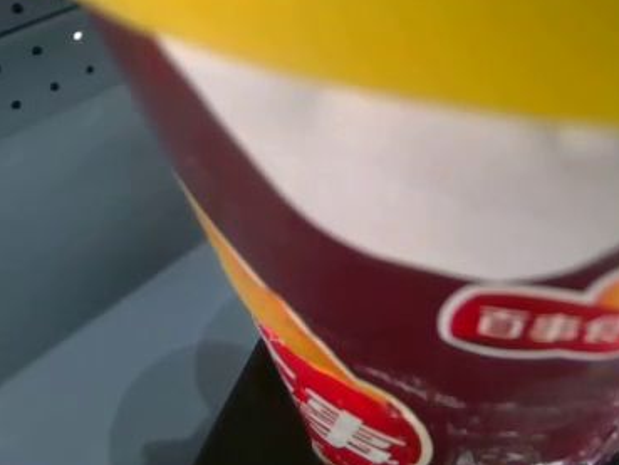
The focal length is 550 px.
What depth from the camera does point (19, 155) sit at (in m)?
0.353

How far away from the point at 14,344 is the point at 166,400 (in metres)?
0.075

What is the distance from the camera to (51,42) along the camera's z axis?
35.7 centimetres

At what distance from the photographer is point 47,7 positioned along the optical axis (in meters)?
0.347

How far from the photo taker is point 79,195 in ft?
1.080

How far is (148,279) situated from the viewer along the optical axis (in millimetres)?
287

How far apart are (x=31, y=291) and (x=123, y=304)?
45mm

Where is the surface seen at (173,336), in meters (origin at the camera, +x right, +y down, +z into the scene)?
(-0.062, 0.049, 0.265)

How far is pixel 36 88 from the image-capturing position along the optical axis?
1.191ft

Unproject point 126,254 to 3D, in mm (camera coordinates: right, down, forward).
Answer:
(-92, 12, 299)

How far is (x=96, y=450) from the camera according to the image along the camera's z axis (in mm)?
231

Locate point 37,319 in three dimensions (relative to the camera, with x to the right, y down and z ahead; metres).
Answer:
(-0.123, 0.041, 0.273)

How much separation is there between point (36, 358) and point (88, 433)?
0.046m

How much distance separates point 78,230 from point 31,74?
11.1 cm

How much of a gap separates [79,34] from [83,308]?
18.4 cm

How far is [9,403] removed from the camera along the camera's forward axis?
24.6 cm

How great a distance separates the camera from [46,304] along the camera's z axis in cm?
27.8
